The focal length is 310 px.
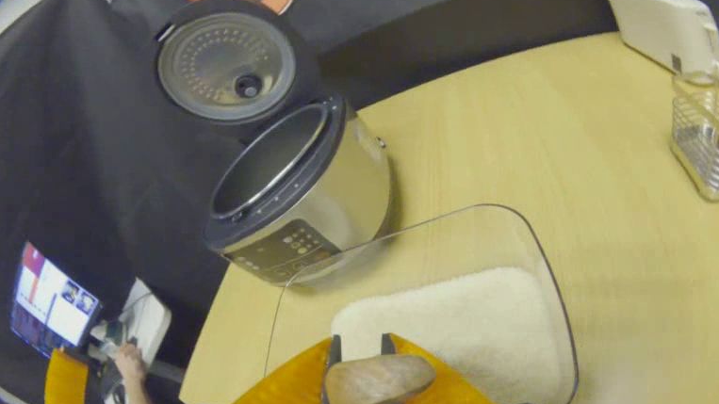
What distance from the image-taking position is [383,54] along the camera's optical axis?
0.625m

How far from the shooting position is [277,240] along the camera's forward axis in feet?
0.978

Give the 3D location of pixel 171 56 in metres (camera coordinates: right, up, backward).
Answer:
(-0.264, 0.247, -0.336)

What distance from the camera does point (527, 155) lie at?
1.170ft

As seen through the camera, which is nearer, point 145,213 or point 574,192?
point 574,192

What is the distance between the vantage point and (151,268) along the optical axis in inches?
36.18

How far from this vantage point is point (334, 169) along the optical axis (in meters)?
0.304

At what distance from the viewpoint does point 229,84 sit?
0.424m

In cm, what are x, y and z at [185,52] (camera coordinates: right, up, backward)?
(-24.7, 25.3, -34.4)

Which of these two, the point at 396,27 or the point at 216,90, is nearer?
the point at 216,90

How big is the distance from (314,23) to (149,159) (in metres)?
0.669

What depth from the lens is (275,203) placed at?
0.944ft

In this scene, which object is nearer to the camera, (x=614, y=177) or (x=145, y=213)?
(x=614, y=177)

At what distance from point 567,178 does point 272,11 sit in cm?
43.8

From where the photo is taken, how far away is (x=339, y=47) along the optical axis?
0.640m

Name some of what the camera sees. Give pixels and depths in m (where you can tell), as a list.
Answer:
- white toaster [663,26]
- wooden spoon [378,381]: 0.086 m
- wire chopstick holder [711,138]

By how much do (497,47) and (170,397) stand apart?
1.642 m

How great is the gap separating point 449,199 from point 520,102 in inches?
9.61
